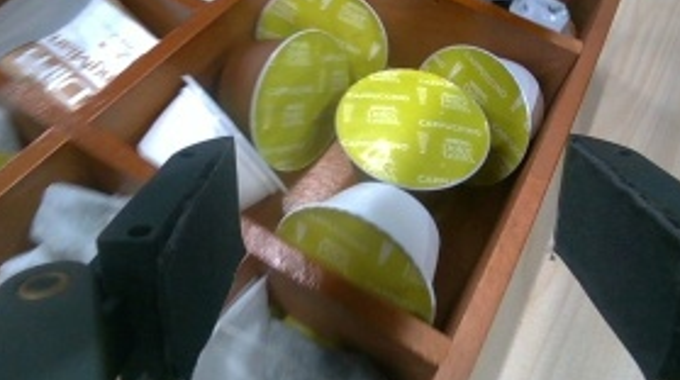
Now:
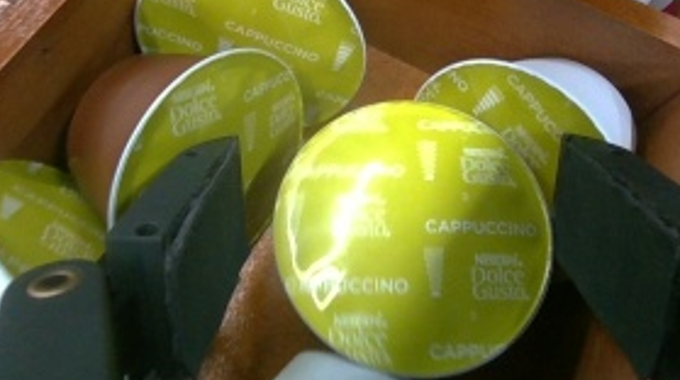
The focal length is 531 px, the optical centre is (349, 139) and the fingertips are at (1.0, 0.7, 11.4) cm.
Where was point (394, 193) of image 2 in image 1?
[402, 107]
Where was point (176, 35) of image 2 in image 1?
[279, 34]
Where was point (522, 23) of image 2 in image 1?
[478, 37]
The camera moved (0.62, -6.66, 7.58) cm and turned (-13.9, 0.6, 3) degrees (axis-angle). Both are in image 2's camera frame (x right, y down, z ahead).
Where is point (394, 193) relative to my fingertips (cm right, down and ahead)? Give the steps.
In image 1: (402, 107)
Lens distortion: small
With the camera's turn undone = (402, 107) rotated by (13.9, -0.6, -3) degrees = (393, -30)
Shift in y = -30 - 193 = -223 px
Pixels from centre = -30 - 139 = -169 px
Depth = (focal length × move down - pixels from centre × move ahead) / shift = (531 × (-6.66) - (-169) × 7.58) / (-223) = (-3536.46 - (-1281.02)) / (-223) = -2255.44 / (-223) = 10.1 cm
Right of the camera = (x - centre x) × depth / focal length = (394 - 349) × 10.1 / 531 = 0.9 cm
Down from the camera = (y - centre y) × depth / focal length = (193 - 139) × 10.1 / 531 = 1.0 cm
Offset = (right, down, depth) - fingertips = (0.9, 1.0, 10.1) - (1.0, 0.7, 11.4) = (-0.1, 0.3, -1.3) cm
Between the fingers? yes
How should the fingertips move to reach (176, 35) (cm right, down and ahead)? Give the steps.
In image 1: (279, 34)
Lens distortion: small
With the camera's turn undone = (279, 34) rotated by (13.9, -0.6, -3) degrees = (258, -105)
Shift in y = -105 - 35 = -140 px
Pixels from centre = -105 - 139 = -244 px
Depth = (focal length × move down - pixels from centre × move ahead) / shift = (531 × (-6.66) - (-244) × 7.58) / (-140) = (-3536.46 - (-1849.52)) / (-140) = -1686.94 / (-140) = 12.0 cm
Right of the camera = (x - centre x) × depth / focal length = (176 - 349) × 12.0 / 531 = -3.9 cm
Down from the camera = (y - centre y) × depth / focal length = (35 - 139) × 12.0 / 531 = -2.4 cm
Offset = (right, down, depth) - fingertips = (-3.9, -2.4, 12.0) - (1.0, 0.7, 11.4) = (-4.9, -3.1, 0.6) cm
Between the fingers? no
